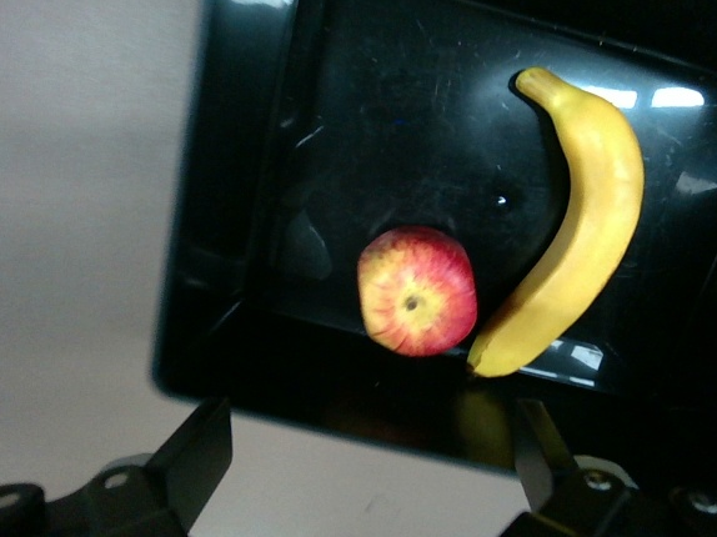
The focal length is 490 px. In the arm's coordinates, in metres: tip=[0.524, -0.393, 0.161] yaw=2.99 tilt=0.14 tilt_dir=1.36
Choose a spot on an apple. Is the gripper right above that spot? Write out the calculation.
Apple: pixel (415, 291)
Going straight down, the gripper lands at: (385, 318)
Offset right in the picture ≈ 0.016 m
Offset up in the picture ≈ 0.015 m
Picture right, in the arm's axes = (cos(yaw), sin(yaw)) = (cos(2.99), sin(2.99)) = (-0.989, 0.151)
Picture up, in the arm's axes = (-sin(yaw), cos(yaw)) = (-0.151, -0.989)
Move = offset right · picture right + offset up · picture up = 0.016 · (-0.989, 0.151) + 0.015 · (-0.151, -0.989) = (-0.018, -0.012) m
Target = tip + move = (0.524, -0.393) + (-0.018, -0.012) = (0.506, -0.405) m
Distance to move = √((-0.018)² + (-0.012)²) = 0.022 m
Lined up (within 0.02 m)? 0.022 ≥ 0.02, so no
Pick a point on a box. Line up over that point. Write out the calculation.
Box: pixel (226, 187)
Going straight down, the gripper lands at: (385, 318)
Offset right in the picture ≈ -0.084 m
Offset up in the picture ≈ 0.069 m
Picture right, in the arm's axes = (cos(yaw), sin(yaw)) = (cos(2.99), sin(2.99)) = (-0.989, 0.151)
Picture up, in the arm's axes = (-sin(yaw), cos(yaw)) = (-0.151, -0.989)
Move = offset right · picture right + offset up · picture up = -0.084 · (-0.989, 0.151) + 0.069 · (-0.151, -0.989) = (0.073, -0.081) m
Target = tip + move = (0.524, -0.393) + (0.073, -0.081) = (0.597, -0.474) m
Distance to move = √(0.073² + (-0.081)²) = 0.109 m
Lined up to begin with (within 0.02 m)? 0.109 ≥ 0.02, so no
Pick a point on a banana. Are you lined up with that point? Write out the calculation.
Banana: pixel (581, 231)
Going straight down, the gripper lands at: (385, 318)
Offset right in the picture ≈ 0.112 m
Offset up in the picture ≈ 0.038 m
Picture right, in the arm's axes = (cos(yaw), sin(yaw)) = (cos(2.99), sin(2.99)) = (-0.989, 0.151)
Picture up, in the arm's axes = (-sin(yaw), cos(yaw)) = (-0.151, -0.989)
Move = offset right · picture right + offset up · picture up = 0.112 · (-0.989, 0.151) + 0.038 · (-0.151, -0.989) = (-0.117, -0.021) m
Target = tip + move = (0.524, -0.393) + (-0.117, -0.021) = (0.407, -0.414) m
Distance to move = √((-0.117)² + (-0.021)²) = 0.119 m
Lined up (within 0.02 m)? 0.119 ≥ 0.02, so no
